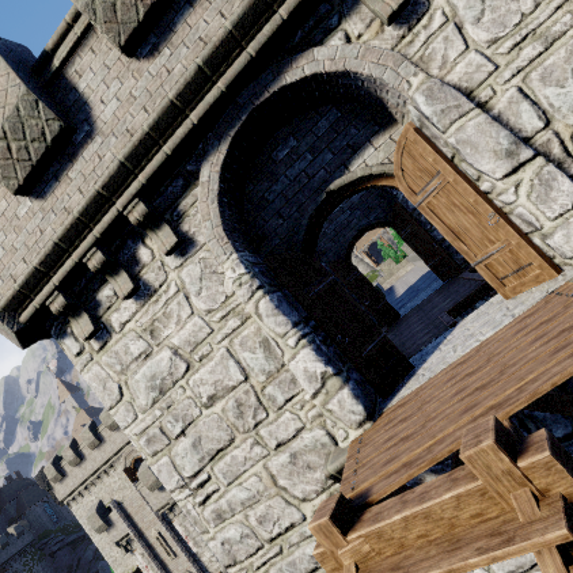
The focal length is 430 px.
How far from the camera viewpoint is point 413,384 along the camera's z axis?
590 cm

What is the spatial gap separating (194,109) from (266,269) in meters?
2.47

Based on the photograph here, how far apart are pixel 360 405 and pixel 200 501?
9.77ft

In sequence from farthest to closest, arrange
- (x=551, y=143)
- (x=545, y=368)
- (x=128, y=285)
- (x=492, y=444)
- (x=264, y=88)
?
(x=128, y=285) > (x=264, y=88) > (x=551, y=143) > (x=545, y=368) > (x=492, y=444)

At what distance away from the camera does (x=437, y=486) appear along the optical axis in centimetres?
317

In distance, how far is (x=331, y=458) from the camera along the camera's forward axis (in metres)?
5.61

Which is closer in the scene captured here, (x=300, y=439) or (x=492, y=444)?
(x=492, y=444)

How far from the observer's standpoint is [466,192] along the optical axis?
5.95 meters

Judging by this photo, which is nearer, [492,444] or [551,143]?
[492,444]

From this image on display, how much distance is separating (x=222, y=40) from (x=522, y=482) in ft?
18.1

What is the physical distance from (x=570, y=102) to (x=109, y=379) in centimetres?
699

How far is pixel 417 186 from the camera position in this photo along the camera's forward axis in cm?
646

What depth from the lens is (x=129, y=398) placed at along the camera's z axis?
21.7 ft

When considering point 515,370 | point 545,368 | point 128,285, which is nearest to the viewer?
point 545,368

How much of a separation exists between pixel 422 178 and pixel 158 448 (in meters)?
5.57

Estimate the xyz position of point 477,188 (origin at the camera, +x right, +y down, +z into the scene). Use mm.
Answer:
(2341, -1211, 5908)

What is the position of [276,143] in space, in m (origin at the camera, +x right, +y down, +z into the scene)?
(-0.21, -2.24, 7.06)

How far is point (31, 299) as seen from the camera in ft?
21.3

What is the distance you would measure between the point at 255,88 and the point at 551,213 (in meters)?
3.80

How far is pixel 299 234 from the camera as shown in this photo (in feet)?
22.7

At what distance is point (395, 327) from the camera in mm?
12262

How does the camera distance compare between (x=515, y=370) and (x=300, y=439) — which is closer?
(x=515, y=370)

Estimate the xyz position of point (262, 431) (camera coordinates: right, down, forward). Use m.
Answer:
(-0.37, 2.09, 6.15)
